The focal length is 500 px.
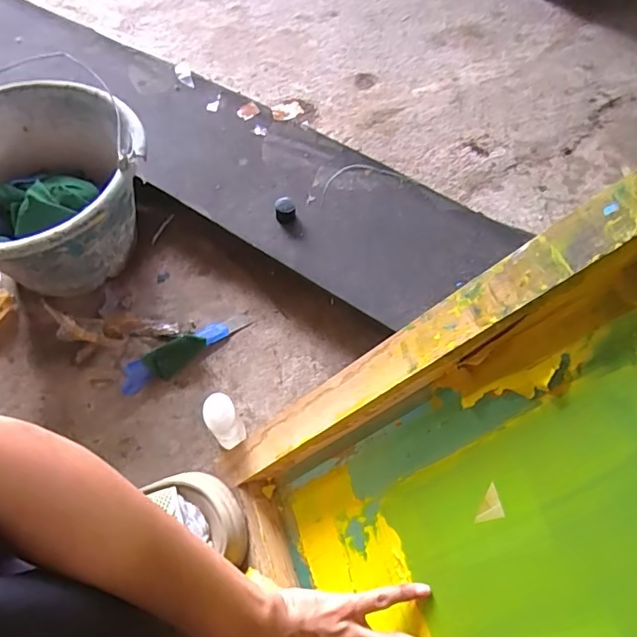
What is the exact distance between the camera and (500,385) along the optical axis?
0.364 metres

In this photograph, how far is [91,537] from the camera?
0.261m

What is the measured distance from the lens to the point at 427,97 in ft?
2.713

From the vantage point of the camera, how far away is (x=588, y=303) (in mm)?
341

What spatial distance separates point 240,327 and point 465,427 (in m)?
0.317

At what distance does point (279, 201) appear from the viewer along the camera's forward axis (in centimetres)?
60.6

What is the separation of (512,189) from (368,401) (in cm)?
49.3

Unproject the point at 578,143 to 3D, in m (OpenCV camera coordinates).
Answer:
(0.411, -0.276, 0.791)

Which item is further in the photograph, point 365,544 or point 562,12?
point 562,12

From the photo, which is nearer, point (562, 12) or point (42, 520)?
point (42, 520)

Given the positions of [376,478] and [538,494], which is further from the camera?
[376,478]

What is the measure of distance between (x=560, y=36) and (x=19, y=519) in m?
1.077

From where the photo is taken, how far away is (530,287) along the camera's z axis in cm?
33.1

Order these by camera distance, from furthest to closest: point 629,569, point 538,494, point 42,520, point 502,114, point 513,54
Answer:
point 513,54 → point 502,114 → point 538,494 → point 629,569 → point 42,520

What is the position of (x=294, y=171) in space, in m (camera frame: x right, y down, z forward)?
(-0.032, -0.197, 0.667)

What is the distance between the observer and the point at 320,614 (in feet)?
1.173

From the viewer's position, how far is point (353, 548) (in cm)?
42.7

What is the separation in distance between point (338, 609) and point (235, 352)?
1.010 feet

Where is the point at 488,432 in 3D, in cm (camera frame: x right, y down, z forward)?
(12.5, 8.4, 36.8)

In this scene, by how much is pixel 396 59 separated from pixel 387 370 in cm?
69.9

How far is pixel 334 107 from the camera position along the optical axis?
32.23 inches

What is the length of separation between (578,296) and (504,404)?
0.298 feet

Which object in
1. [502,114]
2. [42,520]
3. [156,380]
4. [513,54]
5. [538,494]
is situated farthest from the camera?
[513,54]
